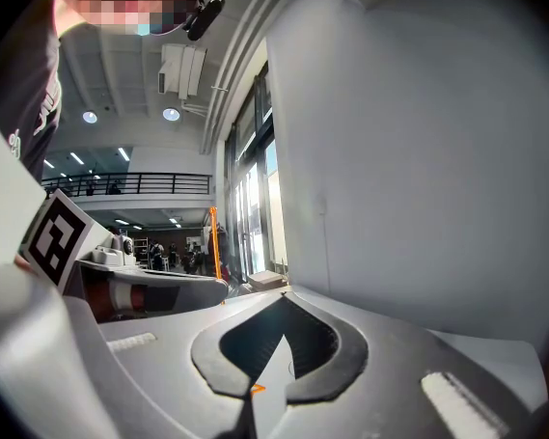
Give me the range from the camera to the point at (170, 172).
4436 millimeters.
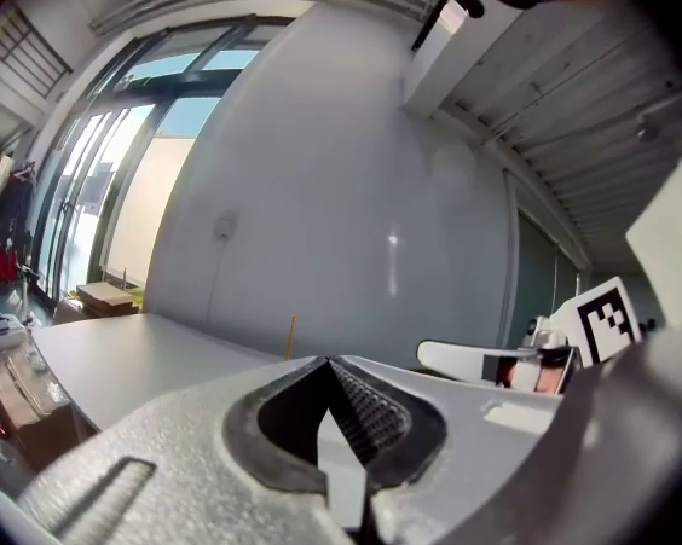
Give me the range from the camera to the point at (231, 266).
756 millimeters.
